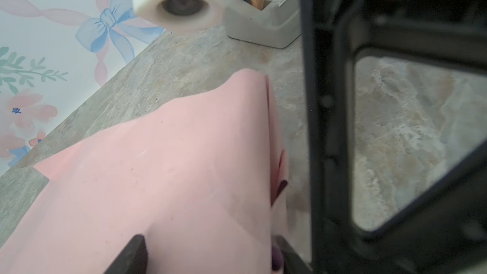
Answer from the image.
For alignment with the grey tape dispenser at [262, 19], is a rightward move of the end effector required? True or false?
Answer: True
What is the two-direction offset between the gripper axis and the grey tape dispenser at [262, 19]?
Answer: 5.9 centimeters to the right, 6.7 centimeters up
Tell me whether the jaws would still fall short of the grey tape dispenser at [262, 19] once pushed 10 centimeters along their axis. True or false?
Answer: True
